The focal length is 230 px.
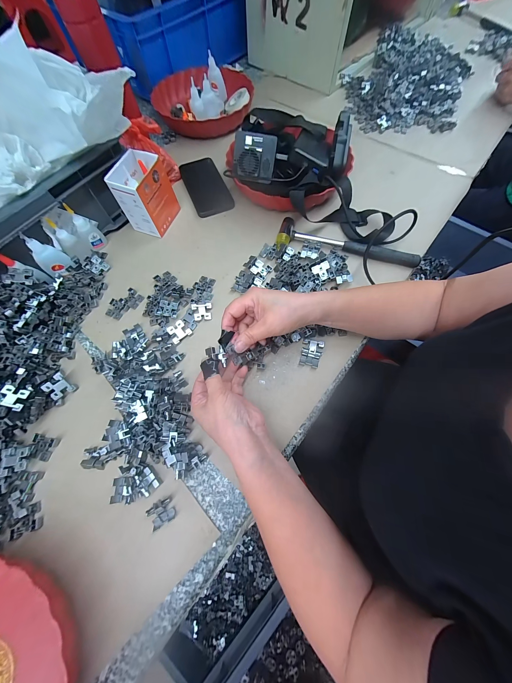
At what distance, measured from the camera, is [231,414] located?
0.250 metres

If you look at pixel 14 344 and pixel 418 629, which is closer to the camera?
pixel 418 629

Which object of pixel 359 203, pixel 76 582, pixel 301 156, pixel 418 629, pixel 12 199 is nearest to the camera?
pixel 418 629

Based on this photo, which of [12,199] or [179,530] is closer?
[179,530]

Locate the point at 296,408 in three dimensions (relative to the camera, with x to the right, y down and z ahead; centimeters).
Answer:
(5.8, 9.5, 32.7)

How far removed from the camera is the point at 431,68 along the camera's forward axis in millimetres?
573

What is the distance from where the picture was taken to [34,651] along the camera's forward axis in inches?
9.53

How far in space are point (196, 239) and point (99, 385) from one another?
0.309 meters

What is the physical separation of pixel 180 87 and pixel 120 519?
0.987 metres

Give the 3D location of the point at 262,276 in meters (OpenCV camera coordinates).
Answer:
(0.012, -0.114, 0.405)

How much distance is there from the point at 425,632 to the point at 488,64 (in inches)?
51.12

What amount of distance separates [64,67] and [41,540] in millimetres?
608

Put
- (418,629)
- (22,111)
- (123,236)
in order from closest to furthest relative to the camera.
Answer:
(418,629) < (22,111) < (123,236)

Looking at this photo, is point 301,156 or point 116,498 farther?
point 301,156

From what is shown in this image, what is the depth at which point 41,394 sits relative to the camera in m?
0.326

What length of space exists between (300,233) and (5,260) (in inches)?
18.71

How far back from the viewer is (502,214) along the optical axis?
649 millimetres

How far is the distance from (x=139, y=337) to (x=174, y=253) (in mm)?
174

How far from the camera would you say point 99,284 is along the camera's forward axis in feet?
1.355

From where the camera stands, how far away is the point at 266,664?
1.878 feet

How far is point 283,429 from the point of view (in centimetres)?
31.7

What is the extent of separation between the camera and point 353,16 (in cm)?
65.7

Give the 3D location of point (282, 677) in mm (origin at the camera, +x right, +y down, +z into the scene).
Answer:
(67, 844, 579)
